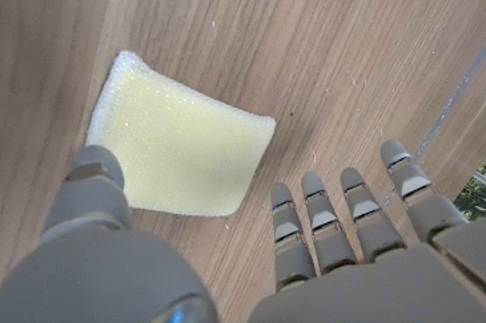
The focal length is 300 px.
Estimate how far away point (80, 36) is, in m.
0.133
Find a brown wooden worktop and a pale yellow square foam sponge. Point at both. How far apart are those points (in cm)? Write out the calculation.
Brown wooden worktop: at (308, 24), depth ≈ 19.4 cm
Pale yellow square foam sponge: at (177, 144), depth ≈ 17.9 cm
Difference in the image plane ≈ 10.9 cm
Depth difference = 19.4 - 17.9 = 1.5 cm
Total distance = √(difference in the image plane² + depth difference²) = √(10.9² + 1.5²) = 11.0 cm
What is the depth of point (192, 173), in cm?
19.7
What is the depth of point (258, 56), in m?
0.187
